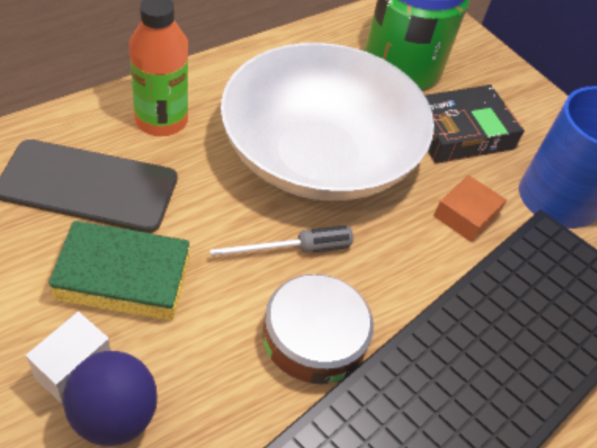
distance from the screwdriver at 304,242 to the sponge at 121,270: 0.160 metres.
depth to the bottle at 159,69: 0.631 metres.
Euclidean distance the can at 317,328 to the bottle at 159,69: 0.275 metres.
the screwdriver at 304,242 vs the surface at 88,373 farther: The screwdriver at 304,242.
depth reading for the sponge at 121,270: 0.564 metres.
